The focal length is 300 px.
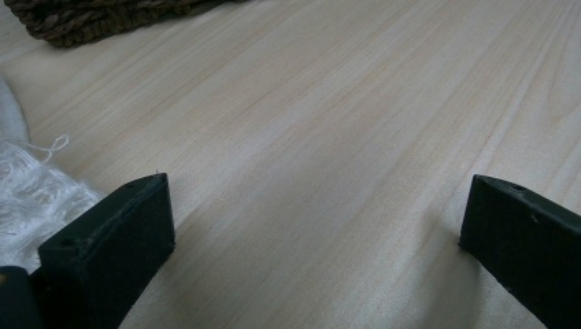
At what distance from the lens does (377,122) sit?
0.118m

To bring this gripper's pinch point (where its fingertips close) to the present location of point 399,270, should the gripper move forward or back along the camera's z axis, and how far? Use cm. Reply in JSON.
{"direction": "back", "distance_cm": 2.0}

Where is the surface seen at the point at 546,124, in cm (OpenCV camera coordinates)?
(10.2, -1.6, 11.8)

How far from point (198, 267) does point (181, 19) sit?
11.8 cm

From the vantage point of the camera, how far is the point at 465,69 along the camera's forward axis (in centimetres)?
13.1

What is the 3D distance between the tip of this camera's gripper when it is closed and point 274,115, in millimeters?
32

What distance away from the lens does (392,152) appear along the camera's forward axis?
0.368 feet

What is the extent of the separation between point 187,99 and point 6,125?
0.229 feet

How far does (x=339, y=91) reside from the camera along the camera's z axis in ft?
0.411

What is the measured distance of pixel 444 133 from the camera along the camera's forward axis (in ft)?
0.380

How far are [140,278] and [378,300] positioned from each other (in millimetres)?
67

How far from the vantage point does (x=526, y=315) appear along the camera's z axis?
88 millimetres

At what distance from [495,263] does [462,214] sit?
0.093 ft

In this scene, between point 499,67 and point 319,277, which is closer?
point 319,277

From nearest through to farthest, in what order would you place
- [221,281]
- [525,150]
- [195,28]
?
1. [221,281]
2. [525,150]
3. [195,28]

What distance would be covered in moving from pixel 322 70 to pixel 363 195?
59 mm

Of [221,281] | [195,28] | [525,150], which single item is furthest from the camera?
[195,28]

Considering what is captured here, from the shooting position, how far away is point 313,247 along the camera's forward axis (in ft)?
0.318

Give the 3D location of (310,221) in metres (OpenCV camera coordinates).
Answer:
(0.007, 0.019, 0.101)

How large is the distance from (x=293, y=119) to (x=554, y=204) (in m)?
0.083

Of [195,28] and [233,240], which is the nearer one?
[233,240]

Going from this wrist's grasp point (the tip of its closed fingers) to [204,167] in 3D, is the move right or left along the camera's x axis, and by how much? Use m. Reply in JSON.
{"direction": "left", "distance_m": 0.041}

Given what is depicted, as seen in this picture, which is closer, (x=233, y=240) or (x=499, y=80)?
(x=233, y=240)

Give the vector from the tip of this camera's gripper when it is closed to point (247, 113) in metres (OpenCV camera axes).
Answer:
(-0.027, -0.028, 0.007)

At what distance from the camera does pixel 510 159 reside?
0.111 m

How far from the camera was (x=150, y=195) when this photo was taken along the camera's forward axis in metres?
0.072

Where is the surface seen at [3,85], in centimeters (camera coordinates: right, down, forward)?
(-12.0, -3.3, 12.4)
